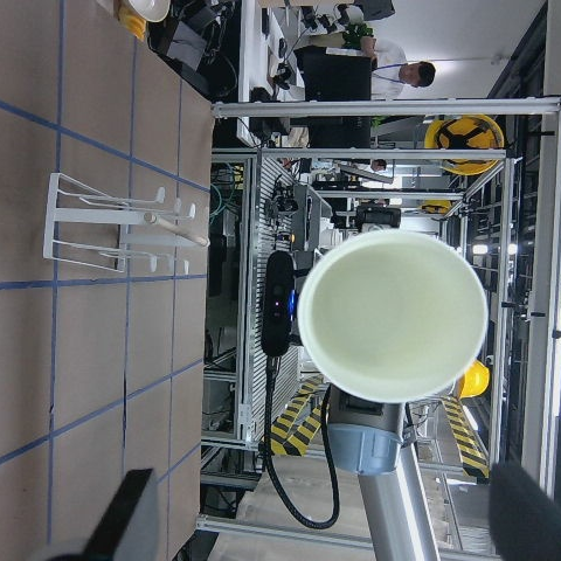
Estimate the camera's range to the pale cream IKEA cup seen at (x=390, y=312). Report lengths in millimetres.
366

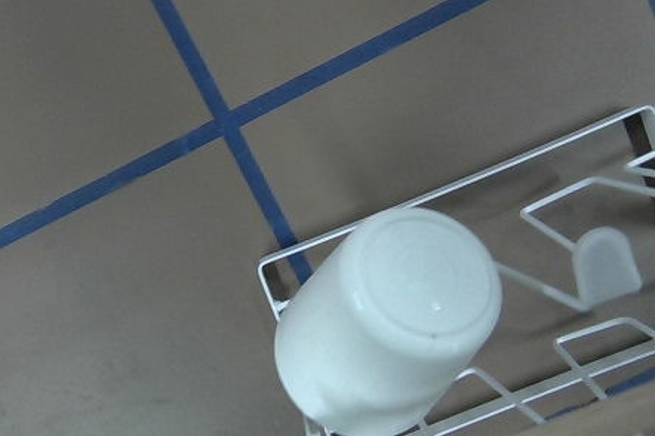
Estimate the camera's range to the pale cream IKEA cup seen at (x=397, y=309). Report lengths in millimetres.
222

